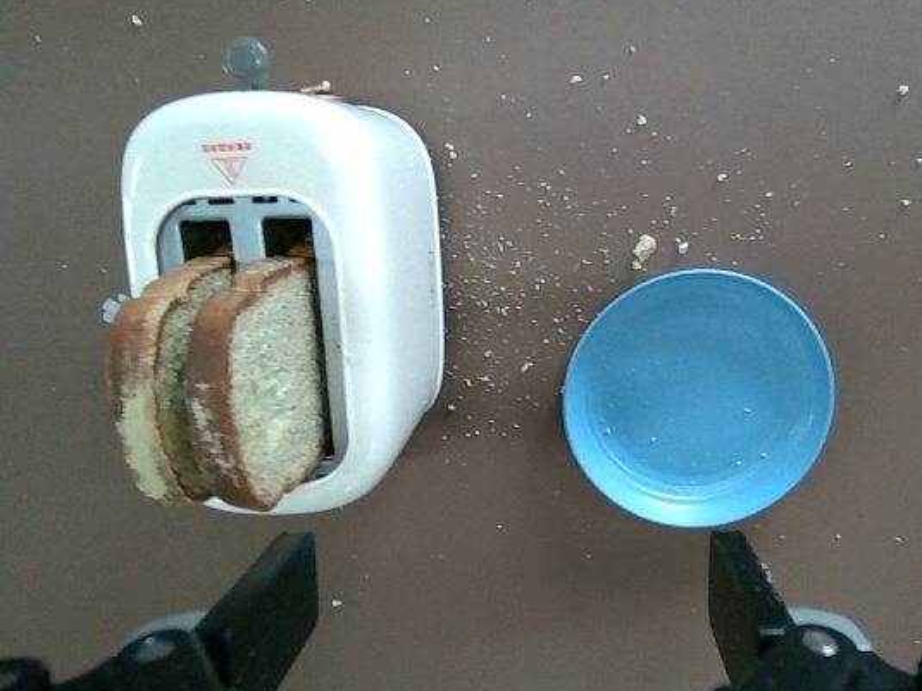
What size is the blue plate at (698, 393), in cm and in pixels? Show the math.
True span ≈ 19.6 cm
Opposite edges: (564, 398), (833, 398)
Span in the image = 833 − 564 = 269 px
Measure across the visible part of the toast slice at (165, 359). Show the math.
True span ≈ 10.0 cm
Opposite edges: (152, 499), (174, 269)
Span in the image = √((174 − 152)² + (499 − 269)²) = 231 px
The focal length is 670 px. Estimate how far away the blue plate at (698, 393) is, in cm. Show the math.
Distance from the camera = focal length × true span ÷ span in the image = 670 × 19.6 ÷ 269 = 48.8 cm
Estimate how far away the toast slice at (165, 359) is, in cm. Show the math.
Distance from the camera = focal length × true span ÷ span in the image = 670 × 10.0 ÷ 231 = 29.0 cm
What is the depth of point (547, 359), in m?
0.504
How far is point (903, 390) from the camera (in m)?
0.509
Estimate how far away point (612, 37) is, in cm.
46.1
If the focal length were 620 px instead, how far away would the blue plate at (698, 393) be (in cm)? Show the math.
Distance from the camera = focal length × true span ÷ span in the image = 620 × 19.6 ÷ 269 = 45.2 cm
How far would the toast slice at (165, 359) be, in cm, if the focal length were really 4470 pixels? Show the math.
Distance from the camera = focal length × true span ÷ span in the image = 4470 × 10.0 ÷ 231 = 193.5 cm
